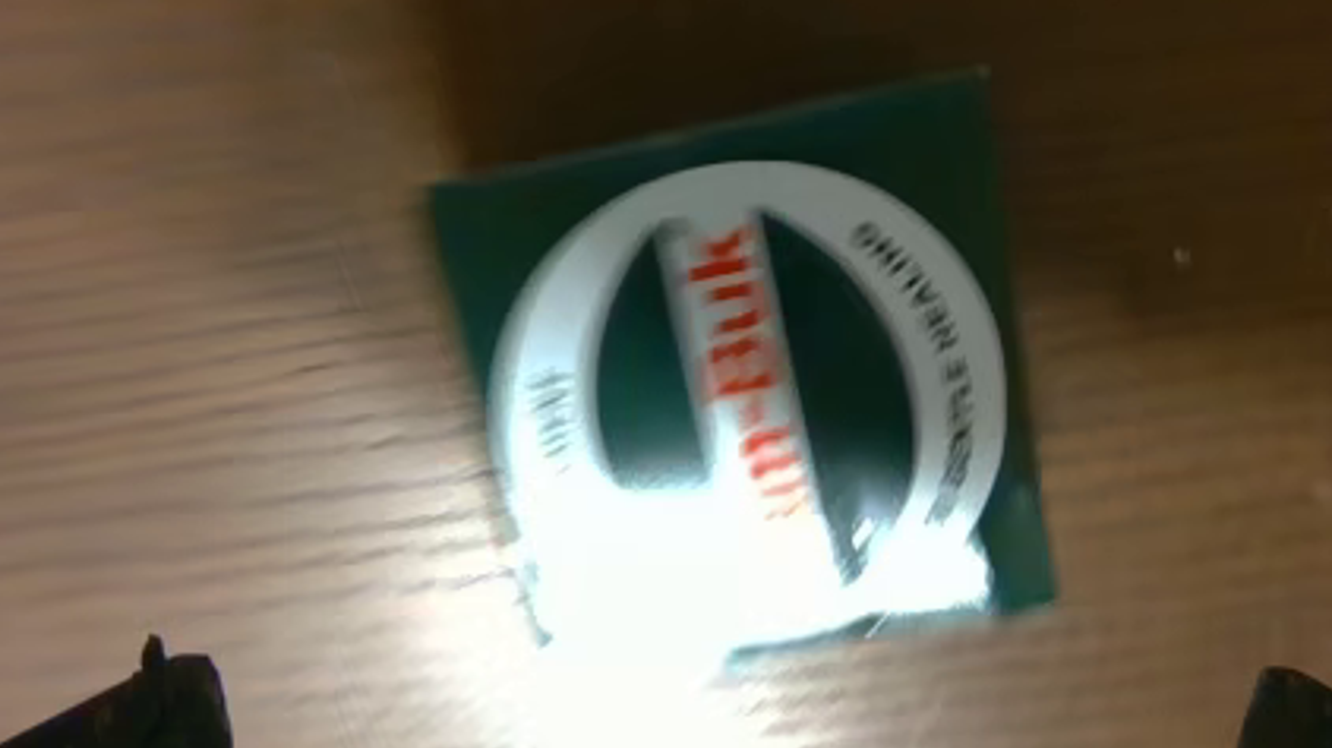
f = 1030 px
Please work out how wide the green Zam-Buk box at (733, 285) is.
5.9 cm
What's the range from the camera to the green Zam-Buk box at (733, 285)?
11.2 cm
